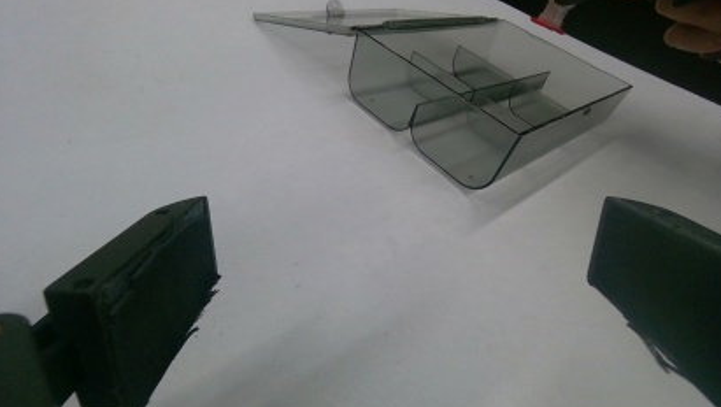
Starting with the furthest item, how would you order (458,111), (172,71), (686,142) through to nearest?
(686,142) → (172,71) → (458,111)

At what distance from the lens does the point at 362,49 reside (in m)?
0.237

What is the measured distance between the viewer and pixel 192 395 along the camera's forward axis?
0.112 m

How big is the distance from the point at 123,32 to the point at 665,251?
310 mm

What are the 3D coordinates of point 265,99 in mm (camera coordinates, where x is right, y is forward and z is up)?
(-59, 237, 65)

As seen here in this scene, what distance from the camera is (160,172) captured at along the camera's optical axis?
0.564 feet

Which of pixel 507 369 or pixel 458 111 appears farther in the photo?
pixel 458 111

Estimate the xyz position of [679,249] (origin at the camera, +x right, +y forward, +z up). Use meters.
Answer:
(0.050, 0.059, -0.007)

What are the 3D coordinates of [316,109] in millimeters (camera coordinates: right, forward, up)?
(-28, 242, 60)

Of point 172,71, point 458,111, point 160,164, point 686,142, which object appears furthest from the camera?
point 686,142

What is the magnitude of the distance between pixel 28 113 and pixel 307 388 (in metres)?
0.182

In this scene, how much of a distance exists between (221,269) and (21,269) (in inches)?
2.48

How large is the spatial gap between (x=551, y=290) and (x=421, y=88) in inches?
4.90

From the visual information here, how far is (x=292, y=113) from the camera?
0.232 metres

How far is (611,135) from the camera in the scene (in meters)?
0.326

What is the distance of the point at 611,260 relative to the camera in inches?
2.76

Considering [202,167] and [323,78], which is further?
[323,78]

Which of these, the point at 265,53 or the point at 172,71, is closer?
the point at 172,71

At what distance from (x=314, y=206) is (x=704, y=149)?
38.4 centimetres

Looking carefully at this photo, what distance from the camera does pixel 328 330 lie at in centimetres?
13.7

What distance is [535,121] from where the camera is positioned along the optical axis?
0.302 metres

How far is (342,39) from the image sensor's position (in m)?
0.337

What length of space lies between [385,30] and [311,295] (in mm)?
185
